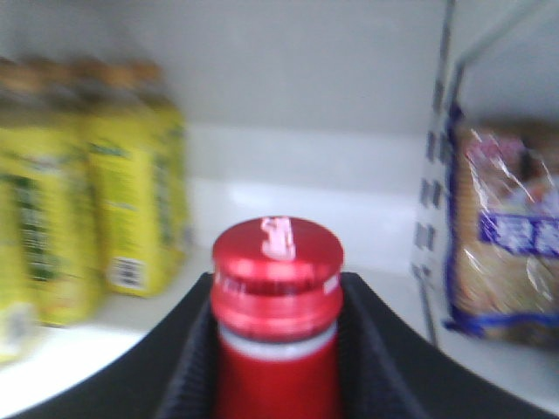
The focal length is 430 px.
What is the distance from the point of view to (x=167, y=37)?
47.4 cm

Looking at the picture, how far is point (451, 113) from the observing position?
41.1cm

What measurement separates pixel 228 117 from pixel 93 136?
0.496ft

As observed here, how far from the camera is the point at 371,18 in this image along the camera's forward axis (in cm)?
42.3

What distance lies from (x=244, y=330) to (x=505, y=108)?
15.47 inches

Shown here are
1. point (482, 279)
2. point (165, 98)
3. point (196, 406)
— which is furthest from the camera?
point (165, 98)

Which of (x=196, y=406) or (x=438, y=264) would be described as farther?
(x=438, y=264)

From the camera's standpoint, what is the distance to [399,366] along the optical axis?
71 millimetres

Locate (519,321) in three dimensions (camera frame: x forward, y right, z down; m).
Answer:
(0.366, 0.201, 0.106)

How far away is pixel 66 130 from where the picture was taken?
0.362m

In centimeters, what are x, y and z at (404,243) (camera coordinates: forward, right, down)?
(49.1, 14.3, 5.6)

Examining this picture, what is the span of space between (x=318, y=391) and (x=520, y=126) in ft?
1.257

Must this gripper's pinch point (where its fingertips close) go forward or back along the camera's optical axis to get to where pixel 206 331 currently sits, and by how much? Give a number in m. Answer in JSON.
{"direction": "back", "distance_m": 0.034}

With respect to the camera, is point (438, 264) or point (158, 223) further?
point (438, 264)

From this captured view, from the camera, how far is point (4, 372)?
0.335 meters

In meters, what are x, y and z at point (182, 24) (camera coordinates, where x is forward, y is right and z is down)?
(0.466, -0.103, -0.183)

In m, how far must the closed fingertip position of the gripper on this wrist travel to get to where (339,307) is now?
0.033

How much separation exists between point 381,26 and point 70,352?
40.5 cm

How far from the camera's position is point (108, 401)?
0.206 ft

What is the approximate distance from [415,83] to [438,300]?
0.222 metres

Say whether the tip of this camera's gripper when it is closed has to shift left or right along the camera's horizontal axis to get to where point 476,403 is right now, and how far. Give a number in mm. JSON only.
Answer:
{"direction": "right", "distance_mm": 27}

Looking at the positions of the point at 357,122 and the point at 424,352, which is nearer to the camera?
the point at 424,352

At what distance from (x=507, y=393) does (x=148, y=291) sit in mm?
408

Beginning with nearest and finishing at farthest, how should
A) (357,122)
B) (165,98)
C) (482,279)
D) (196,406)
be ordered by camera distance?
(196,406) < (482,279) < (357,122) < (165,98)

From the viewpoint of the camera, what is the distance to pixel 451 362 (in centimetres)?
7.1

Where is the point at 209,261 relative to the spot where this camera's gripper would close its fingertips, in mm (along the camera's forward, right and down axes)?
(397, -84, 50)

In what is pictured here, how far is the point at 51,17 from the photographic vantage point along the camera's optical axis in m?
0.489
